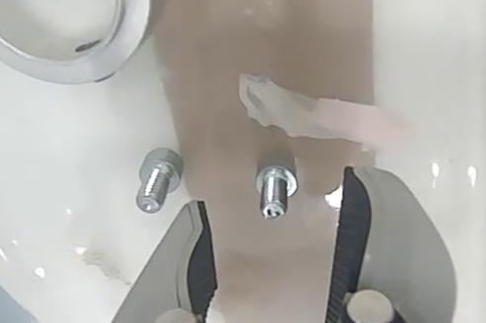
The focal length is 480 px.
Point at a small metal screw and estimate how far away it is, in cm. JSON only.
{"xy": [278, 182], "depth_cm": 14.4}
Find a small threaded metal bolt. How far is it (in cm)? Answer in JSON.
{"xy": [163, 167], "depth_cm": 14.1}
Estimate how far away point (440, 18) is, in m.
0.122
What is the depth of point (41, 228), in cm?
16.6
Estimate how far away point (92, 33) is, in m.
0.122
